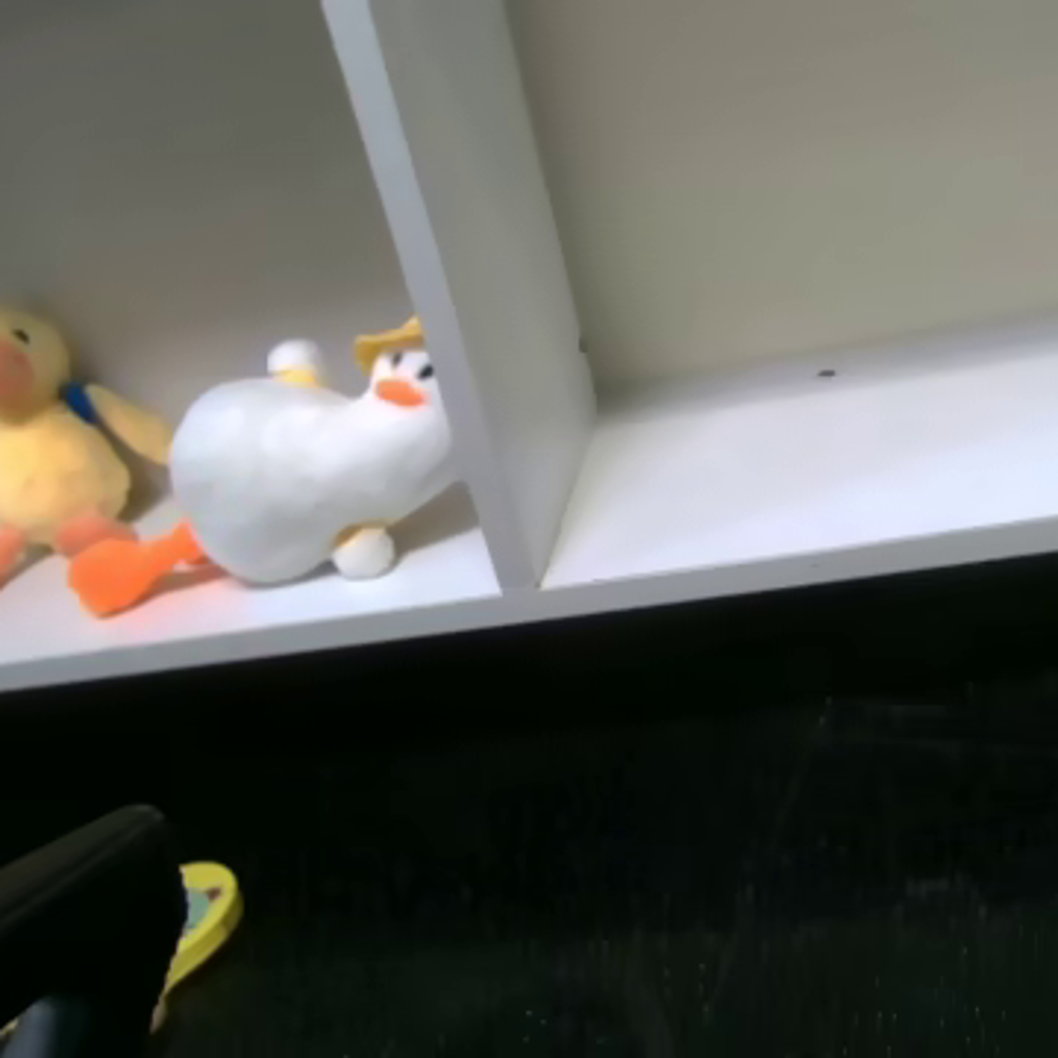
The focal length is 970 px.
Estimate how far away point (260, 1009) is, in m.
0.302
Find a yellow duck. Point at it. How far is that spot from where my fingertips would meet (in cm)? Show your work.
Where the fingertips would meet: pixel (641, 833), depth ≈ 9.9 cm
Yellow duck: pixel (33, 445), depth ≈ 42.5 cm
Forward = object depth - fingertip depth = 42.5 - 9.9 = 32.6 cm
Right of the fingertips ≈ -26.9 cm
Down from the fingertips ≈ -7.2 cm
Distance = √(forward² + right² + down²) = √(32.6² + (-26.9)² + (-7.2)²) = 42.9 cm
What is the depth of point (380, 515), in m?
0.347
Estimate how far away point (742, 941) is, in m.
0.288
